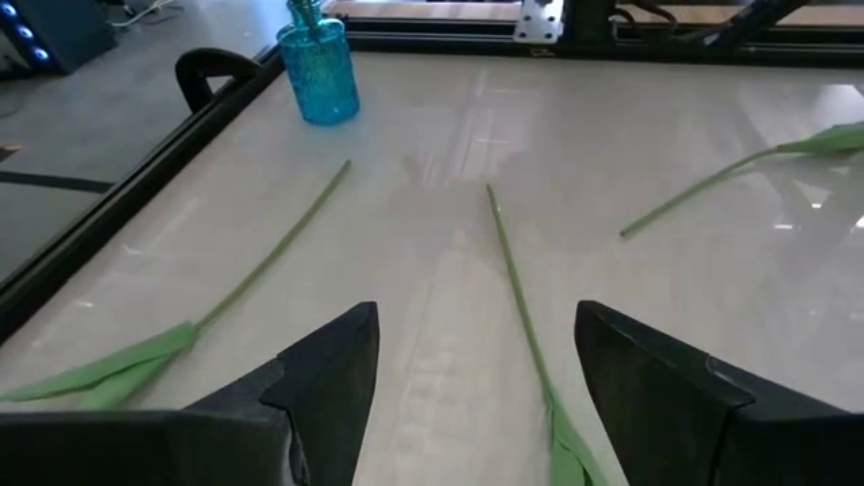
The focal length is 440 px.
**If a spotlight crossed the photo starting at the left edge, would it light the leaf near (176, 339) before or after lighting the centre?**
before

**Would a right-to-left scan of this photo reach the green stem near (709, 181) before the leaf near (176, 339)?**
yes

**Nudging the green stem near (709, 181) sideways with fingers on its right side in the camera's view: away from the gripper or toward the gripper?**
toward the gripper

